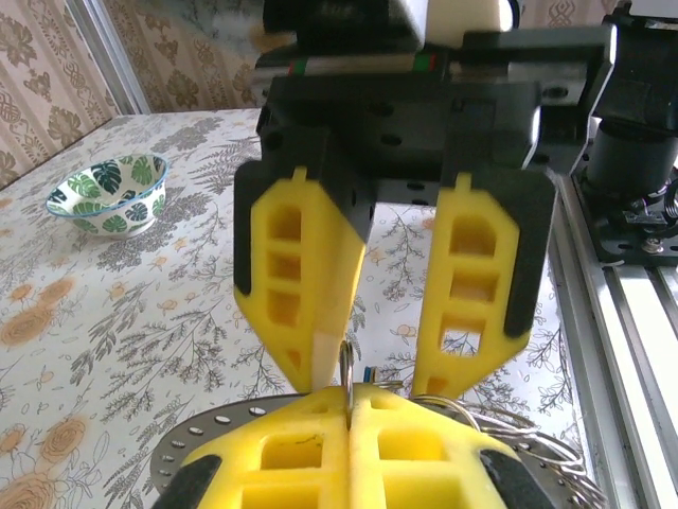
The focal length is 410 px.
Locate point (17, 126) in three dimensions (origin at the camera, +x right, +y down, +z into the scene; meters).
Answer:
(-0.492, -0.194, 0.617)

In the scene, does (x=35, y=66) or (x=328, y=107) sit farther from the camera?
(x=35, y=66)

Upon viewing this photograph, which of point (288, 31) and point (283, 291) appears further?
point (283, 291)

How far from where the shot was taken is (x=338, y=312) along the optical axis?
5.17 inches

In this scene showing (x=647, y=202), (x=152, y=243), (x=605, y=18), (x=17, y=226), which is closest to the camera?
(x=605, y=18)

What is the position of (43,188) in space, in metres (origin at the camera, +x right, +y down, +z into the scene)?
(-0.417, -0.093, 0.569)

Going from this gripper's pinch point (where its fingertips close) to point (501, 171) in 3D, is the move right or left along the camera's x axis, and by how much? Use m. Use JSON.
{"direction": "right", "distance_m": 0.034}

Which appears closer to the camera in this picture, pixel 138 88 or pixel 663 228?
pixel 663 228

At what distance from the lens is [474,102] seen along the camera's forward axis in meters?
0.098

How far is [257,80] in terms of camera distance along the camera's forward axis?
0.125 metres

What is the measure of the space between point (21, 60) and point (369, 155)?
0.740 meters

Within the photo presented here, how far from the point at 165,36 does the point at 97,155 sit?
25.0cm

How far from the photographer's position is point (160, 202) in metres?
0.432

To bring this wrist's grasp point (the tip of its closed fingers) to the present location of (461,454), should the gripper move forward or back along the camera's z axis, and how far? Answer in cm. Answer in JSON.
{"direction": "back", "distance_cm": 3.1}

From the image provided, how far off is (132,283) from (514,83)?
372mm

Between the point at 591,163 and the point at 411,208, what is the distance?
0.164 meters

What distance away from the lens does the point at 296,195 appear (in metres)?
0.110

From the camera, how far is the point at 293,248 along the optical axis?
0.111m

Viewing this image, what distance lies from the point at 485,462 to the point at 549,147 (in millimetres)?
91

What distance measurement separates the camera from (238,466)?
0.202 feet

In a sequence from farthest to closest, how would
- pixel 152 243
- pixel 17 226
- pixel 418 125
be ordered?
pixel 17 226
pixel 152 243
pixel 418 125

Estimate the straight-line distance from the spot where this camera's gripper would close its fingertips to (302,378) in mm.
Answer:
24

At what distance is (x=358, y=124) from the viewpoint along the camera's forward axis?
0.115 meters

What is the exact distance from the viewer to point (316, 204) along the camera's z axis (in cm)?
10.8

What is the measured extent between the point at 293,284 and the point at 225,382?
0.201 metres

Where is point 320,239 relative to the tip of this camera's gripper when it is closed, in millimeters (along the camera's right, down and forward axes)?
(-8, -39, 18)

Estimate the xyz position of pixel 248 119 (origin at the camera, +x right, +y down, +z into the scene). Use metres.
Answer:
(-0.152, -0.219, 0.665)
